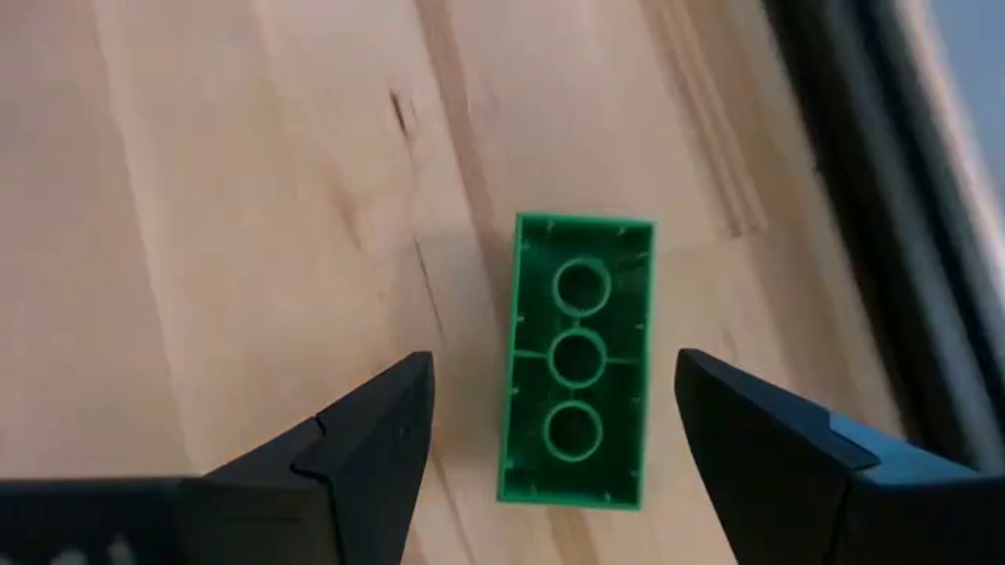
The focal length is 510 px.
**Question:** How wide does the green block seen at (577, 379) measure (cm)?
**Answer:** Roughly 3.2 cm

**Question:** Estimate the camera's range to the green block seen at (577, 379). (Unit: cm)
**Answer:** Roughly 11.8 cm

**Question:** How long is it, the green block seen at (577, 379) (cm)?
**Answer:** Roughly 6.4 cm

